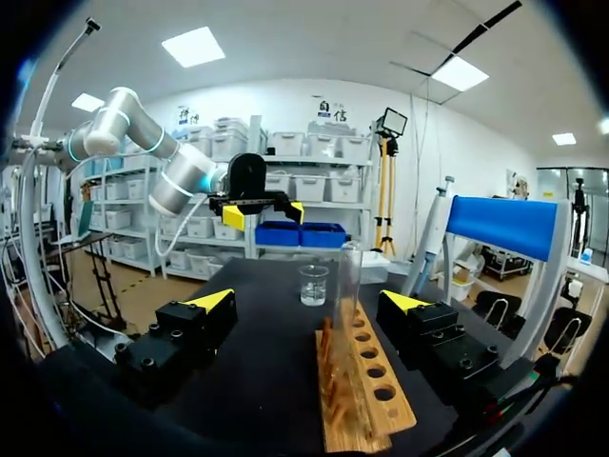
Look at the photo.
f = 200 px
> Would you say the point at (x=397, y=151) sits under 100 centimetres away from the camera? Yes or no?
no
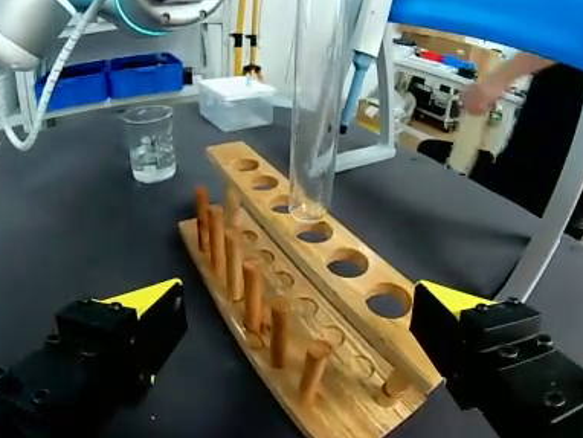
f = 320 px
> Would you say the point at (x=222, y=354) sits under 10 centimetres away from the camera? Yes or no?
no
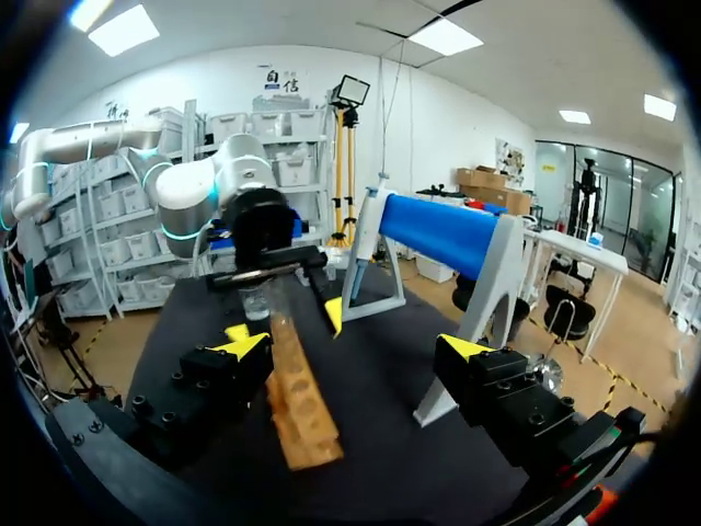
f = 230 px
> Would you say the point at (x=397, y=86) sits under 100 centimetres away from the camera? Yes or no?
no
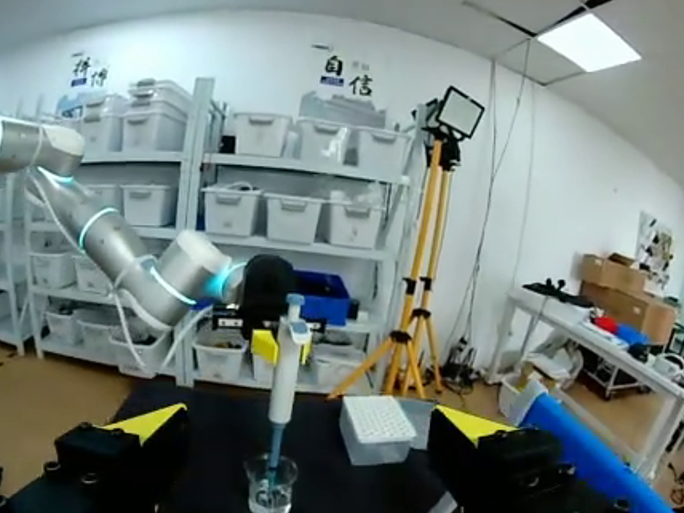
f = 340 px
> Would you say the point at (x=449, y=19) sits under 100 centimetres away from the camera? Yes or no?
no
